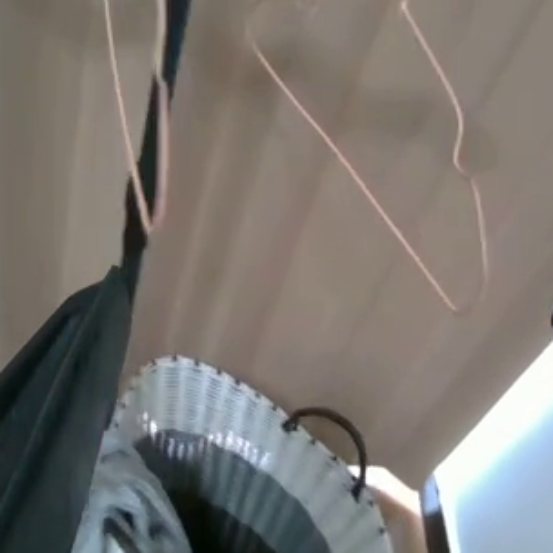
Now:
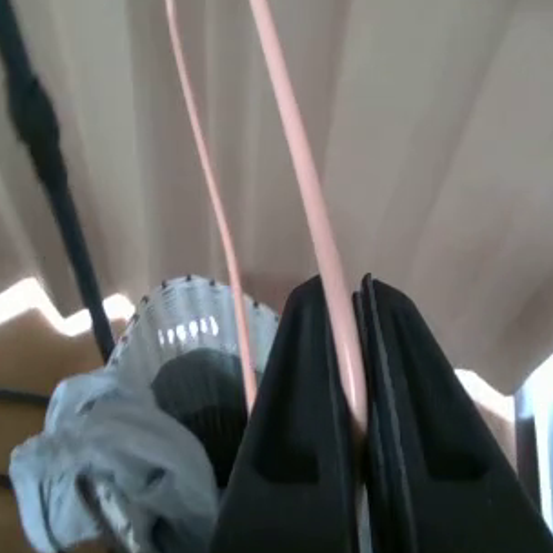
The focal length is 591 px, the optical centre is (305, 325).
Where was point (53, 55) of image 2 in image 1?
[82, 160]
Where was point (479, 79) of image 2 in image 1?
[414, 219]
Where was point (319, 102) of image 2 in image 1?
[291, 224]
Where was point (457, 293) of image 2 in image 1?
[374, 400]
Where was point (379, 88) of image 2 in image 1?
[340, 218]
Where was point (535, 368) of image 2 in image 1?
[441, 466]
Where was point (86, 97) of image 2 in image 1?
[97, 198]
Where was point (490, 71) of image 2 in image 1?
[422, 214]
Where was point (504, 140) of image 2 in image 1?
[426, 268]
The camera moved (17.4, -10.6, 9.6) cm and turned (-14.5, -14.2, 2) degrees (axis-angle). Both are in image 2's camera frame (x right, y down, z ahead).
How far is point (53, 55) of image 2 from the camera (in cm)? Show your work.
Match in image 1: (82, 160)
Lens distortion: small
Without the rotation = (82, 160) rotated by (14.5, 14.2, -2) degrees = (216, 5)
Disparity in x = 216 − 53 = 163 px
Pixels from centre = 216 − 305 = -89 px
Depth = (focal length × move right − pixels from centre × move ahead) / disparity = (591 × 17.4 − (-89) × 9.6) / 163 = (10283.4 − (-854.4)) / 163 = 11137.8 / 163 = 68.3 cm
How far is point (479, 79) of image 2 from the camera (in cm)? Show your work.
Match in image 1: (414, 219)
Lens distortion: small
Without the rotation = (414, 219) rotated by (14.5, 14.2, -2) degrees = (587, 28)
Disparity in x = 587 − 479 = 108 px
Pixels from centre = 587 − 305 = 282 px
Depth = (focal length × move right − pixels from centre × move ahead) / disparity = (591 × 17.4 − 282 × 9.6) / 108 = (10283.4 − 2707.2) / 108 = 7576.2 / 108 = 70.1 cm
